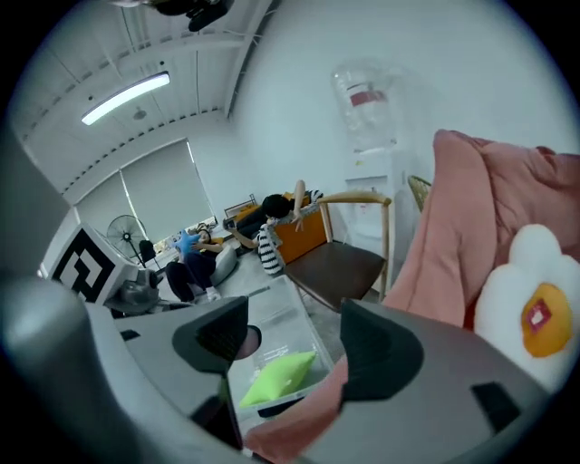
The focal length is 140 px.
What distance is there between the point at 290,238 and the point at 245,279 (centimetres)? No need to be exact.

approx 72 cm

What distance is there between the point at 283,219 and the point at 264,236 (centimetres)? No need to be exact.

approx 20 cm

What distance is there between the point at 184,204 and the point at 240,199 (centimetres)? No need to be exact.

approx 128 cm

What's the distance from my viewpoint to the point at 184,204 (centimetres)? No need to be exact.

It's 251 cm away.

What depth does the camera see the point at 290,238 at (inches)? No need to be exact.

45 in, roughly.

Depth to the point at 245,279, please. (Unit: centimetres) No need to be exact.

I'd estimate 139 cm.

